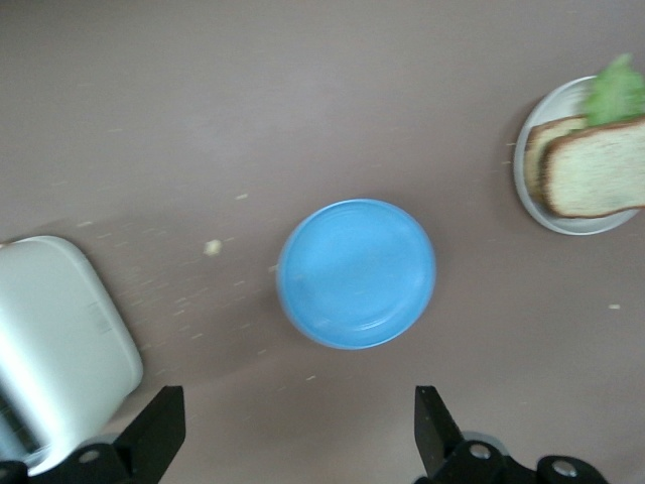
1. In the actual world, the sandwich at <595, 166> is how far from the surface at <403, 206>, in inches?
9.3
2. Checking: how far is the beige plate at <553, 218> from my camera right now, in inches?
20.2
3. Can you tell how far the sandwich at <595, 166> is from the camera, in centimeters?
47.4
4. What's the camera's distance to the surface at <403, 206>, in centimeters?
50.8
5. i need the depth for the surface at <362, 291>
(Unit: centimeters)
52.3
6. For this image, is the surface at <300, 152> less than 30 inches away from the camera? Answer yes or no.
Yes.
